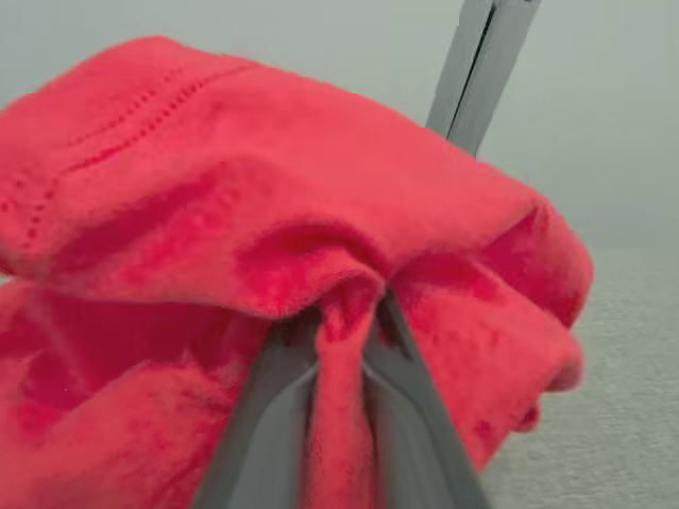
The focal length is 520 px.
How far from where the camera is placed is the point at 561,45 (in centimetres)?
54.7

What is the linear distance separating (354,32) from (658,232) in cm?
53.3

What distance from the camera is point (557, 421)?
0.26 m

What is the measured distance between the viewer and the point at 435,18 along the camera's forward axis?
510 millimetres

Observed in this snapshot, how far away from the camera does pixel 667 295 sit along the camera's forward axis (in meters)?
0.38

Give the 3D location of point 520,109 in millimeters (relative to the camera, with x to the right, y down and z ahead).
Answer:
(205, -164, 589)

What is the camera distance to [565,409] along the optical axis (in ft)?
0.86

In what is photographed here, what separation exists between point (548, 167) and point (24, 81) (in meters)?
0.59

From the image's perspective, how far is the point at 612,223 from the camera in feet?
2.36

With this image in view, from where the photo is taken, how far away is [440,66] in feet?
1.78

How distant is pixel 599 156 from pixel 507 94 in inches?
6.45

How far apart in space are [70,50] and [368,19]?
0.29 m

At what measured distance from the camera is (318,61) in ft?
1.71

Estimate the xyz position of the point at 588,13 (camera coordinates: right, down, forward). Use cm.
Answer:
(25.5, -24.8, 52.9)

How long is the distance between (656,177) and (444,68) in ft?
1.14

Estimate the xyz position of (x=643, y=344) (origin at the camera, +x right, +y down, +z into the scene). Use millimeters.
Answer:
(188, 56, 320)

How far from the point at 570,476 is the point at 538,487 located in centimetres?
1.9

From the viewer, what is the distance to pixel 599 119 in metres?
0.61
